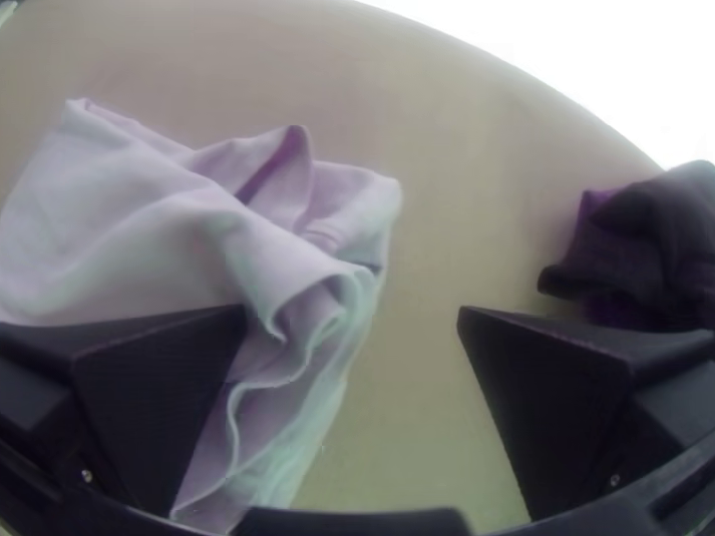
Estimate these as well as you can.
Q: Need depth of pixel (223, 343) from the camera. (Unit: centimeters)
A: 8.9 cm
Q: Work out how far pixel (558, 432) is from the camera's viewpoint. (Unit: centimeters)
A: 5.7 cm
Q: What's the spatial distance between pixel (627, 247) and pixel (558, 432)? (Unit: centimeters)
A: 13.5 cm
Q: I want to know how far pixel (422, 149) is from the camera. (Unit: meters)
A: 0.201 m
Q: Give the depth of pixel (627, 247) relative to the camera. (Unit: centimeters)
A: 13.9 cm
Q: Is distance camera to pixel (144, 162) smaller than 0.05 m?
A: Nope
